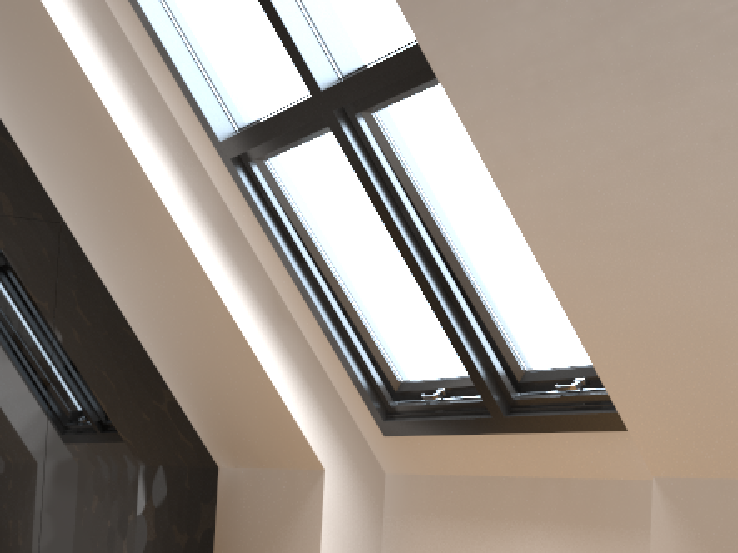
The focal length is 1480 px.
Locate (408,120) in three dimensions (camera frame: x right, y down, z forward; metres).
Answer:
(0.12, -0.45, 4.40)

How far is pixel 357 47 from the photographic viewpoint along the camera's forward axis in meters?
4.39

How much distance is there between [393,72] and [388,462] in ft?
6.39

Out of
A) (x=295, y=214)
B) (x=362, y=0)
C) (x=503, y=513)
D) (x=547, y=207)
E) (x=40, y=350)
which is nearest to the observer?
(x=547, y=207)

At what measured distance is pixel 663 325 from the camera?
348 cm

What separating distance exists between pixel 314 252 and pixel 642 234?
2.12m

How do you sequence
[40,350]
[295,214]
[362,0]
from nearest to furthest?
[362,0] < [295,214] < [40,350]

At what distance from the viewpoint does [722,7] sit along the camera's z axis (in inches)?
111

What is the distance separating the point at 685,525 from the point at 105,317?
335 cm

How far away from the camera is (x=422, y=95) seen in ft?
14.0

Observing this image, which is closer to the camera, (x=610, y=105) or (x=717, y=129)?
(x=717, y=129)

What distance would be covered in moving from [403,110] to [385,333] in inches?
44.5

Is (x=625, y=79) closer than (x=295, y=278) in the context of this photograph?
Yes

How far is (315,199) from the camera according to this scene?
5.12 m

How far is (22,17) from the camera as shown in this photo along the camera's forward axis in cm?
551

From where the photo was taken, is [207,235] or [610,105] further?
[207,235]

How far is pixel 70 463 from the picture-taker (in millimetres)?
6261

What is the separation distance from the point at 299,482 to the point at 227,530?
75cm

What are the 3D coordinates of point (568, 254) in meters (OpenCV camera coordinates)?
(0.49, -0.05, 3.62)

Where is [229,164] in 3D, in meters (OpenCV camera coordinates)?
(-0.50, -0.39, 5.29)

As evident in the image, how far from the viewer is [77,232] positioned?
6.32 meters

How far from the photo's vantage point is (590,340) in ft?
12.3

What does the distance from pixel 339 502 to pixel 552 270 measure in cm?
217
